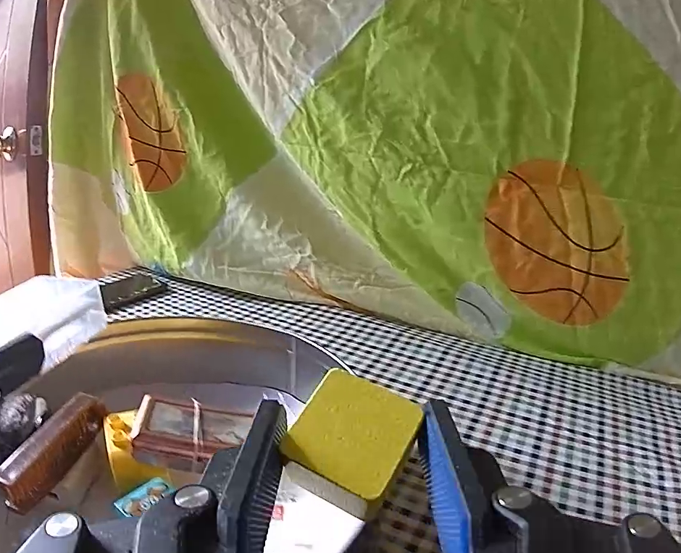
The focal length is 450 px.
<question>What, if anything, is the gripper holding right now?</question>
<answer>It is holding a block with a yellow top and a paler layer underneath, which looks like a sponge.</answer>
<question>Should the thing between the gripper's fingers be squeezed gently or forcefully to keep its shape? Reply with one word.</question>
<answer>Gently</answer>
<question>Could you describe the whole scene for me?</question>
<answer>A gripper is at work over a table covered with a checkered cloth, beside a round metallic container with assorted small items in it. Behind the table hangs a green and whitish sheet printed with orange basketballs. Part of a wooden door with a round knob shows at the left edge.</answer>
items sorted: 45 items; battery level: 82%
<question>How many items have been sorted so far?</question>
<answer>So far, 45 items have been sorted.</answer>
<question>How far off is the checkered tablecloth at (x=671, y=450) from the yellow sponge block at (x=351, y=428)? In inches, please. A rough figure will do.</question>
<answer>14 in</answer>
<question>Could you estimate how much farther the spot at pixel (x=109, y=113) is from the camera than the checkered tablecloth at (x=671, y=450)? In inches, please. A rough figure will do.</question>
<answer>11 in</answer>
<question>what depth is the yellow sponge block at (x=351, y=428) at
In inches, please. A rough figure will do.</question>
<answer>4 in</answer>
